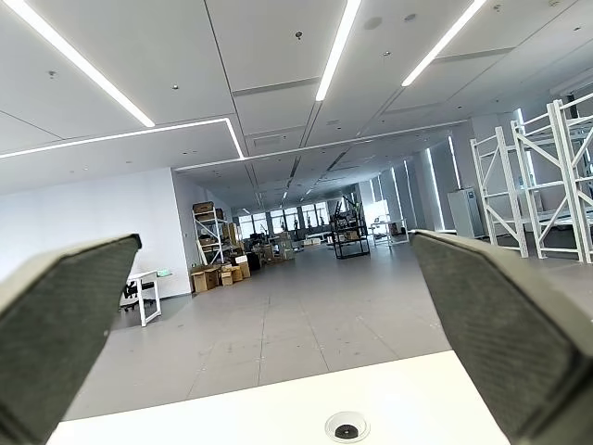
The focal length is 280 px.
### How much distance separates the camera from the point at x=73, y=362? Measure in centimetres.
The point at x=73, y=362 sits about 6.2 cm away.

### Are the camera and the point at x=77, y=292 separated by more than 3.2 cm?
yes

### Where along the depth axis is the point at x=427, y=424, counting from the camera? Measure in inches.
Roughly 14.0 in from the viewpoint.

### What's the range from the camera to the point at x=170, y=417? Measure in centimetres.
The camera is 45.1 cm from the point at x=170, y=417.

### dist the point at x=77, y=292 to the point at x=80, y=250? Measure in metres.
Somewhere around 0.009 m.

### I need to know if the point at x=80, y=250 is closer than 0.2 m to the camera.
yes

